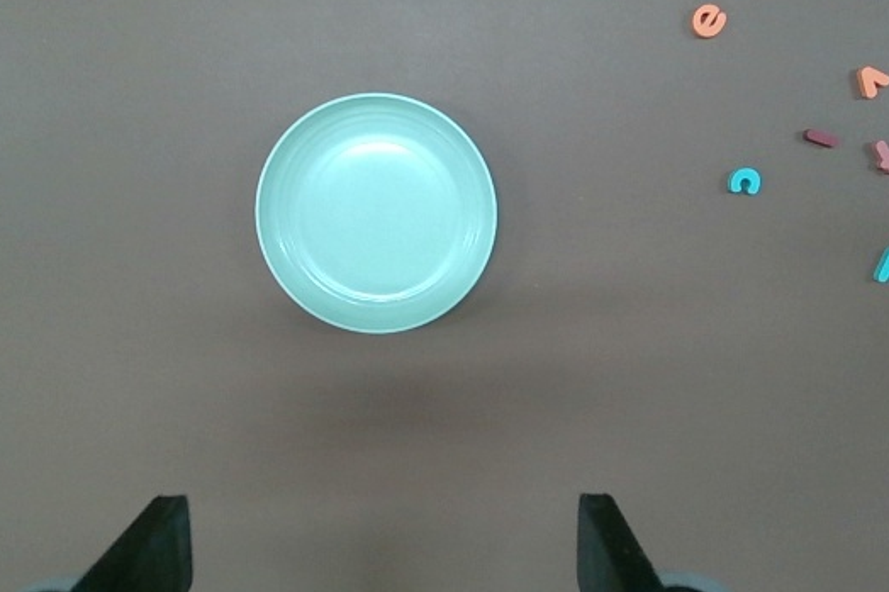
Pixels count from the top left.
Input: To pick up the green plate at [375, 192], how wide is it across? Reply in plain English.
Output: Somewhere near 19.5 cm.
Input: What is the depth value of the green plate at [375, 192]? Reply in plain English.
Output: About 55.2 cm.
